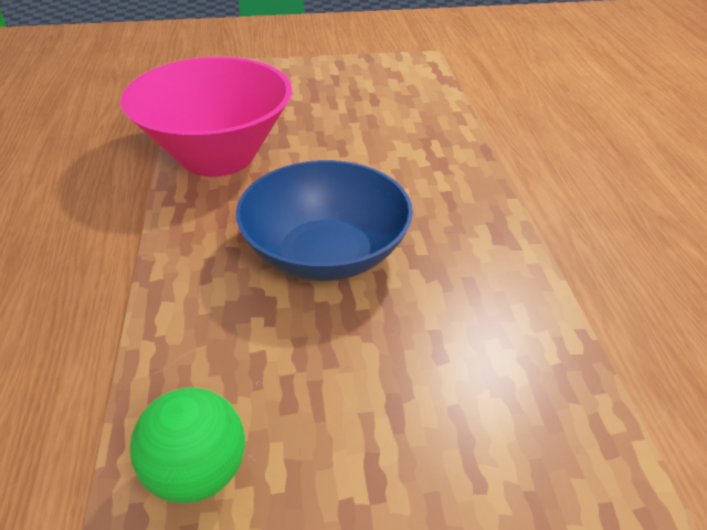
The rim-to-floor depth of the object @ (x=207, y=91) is 60 millimeters.
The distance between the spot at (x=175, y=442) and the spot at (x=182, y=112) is 370 millimeters.
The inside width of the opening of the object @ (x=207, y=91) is 132 millimeters.
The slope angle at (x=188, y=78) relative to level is 59°.
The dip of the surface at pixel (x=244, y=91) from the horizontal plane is 59°.
